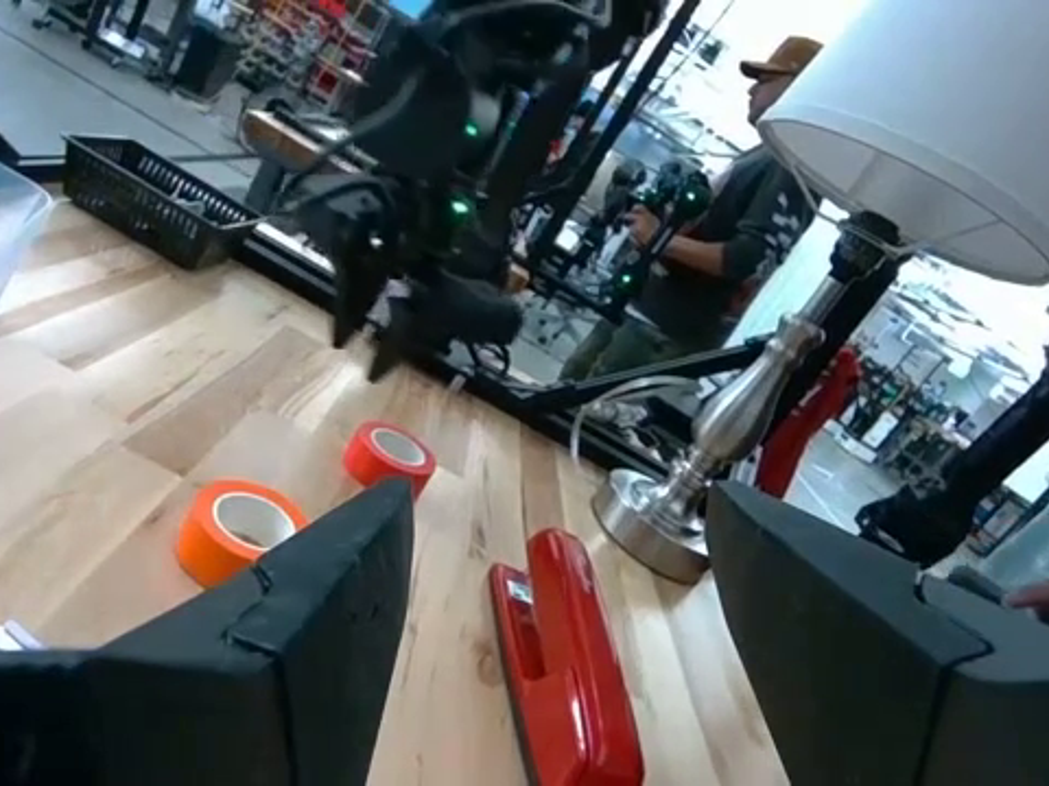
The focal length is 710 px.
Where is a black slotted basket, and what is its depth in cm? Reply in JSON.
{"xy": [123, 182], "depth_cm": 60.6}
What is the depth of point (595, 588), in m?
0.415
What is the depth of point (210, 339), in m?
0.556
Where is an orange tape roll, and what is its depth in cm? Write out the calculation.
Pixel: (243, 516)
Edge pixels: (180, 560), (275, 491)
Apparent span = √((275 - 180)² + (560 - 491)²) = 117 px
Physical span ≈ 5.9 cm
Distance from the camera = focal length × physical span / apparent span = 710 × 5.9 / 117 = 35.8 cm
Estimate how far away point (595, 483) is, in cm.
75.5
